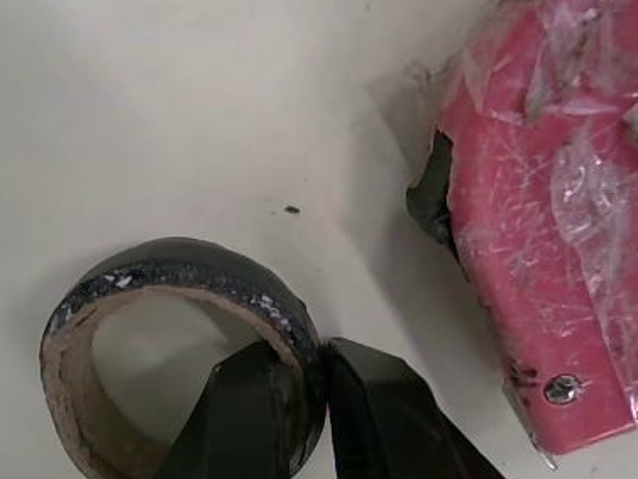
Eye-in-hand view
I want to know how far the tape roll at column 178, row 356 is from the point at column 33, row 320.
Approx. 0.9 inches.
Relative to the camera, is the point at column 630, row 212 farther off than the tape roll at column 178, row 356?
Nope.
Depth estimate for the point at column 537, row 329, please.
Approx. 3.2 inches.
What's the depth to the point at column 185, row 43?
Approx. 3.2 inches.
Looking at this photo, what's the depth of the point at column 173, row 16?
Approx. 3.2 inches.
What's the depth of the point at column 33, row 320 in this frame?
Approx. 3.6 inches.
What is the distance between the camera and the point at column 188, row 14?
Approx. 3.2 inches.
